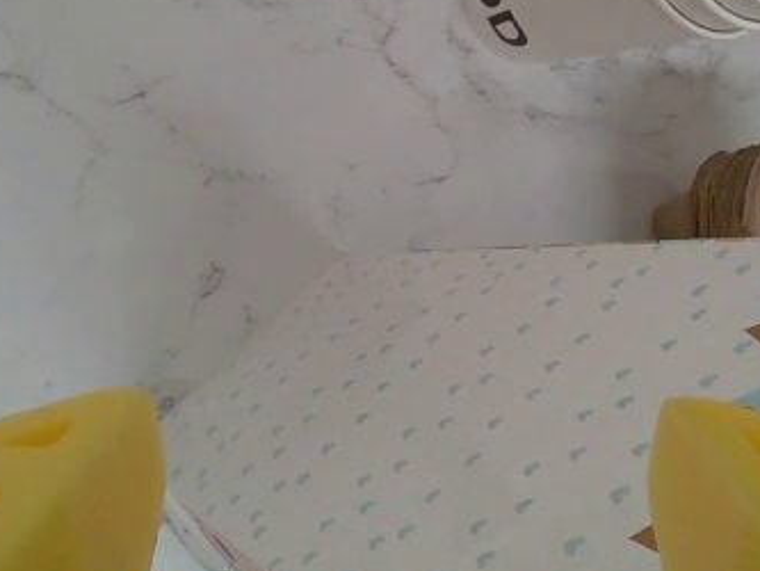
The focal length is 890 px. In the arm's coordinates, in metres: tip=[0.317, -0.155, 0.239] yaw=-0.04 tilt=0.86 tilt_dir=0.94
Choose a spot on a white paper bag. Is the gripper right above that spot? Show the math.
White paper bag: at (587, 398)
Spot straight below the gripper: (34, 355)
Offset right in the picture: about 0.072 m
Offset up in the picture: about -0.001 m
Picture right, in the arm's axes = (cos(yaw), sin(yaw)) = (cos(-0.04), sin(-0.04)) = (0.999, -0.040)
Picture up, in the arm's axes = (-sin(yaw), cos(yaw)) = (0.040, 0.999)
Move = offset right * picture right + offset up * picture up = 0.072 * (0.999, -0.040) + (-0.001) * (0.040, 0.999) = (0.072, -0.004) m
New position = tip + move = (0.317, -0.155) + (0.072, -0.004) = (0.389, -0.159) m
Length of the move = sqrt(0.072^2 + (-0.004)^2) = 0.072 m
Lined up (within 0.02 m)? 0.072 >= 0.02, so no
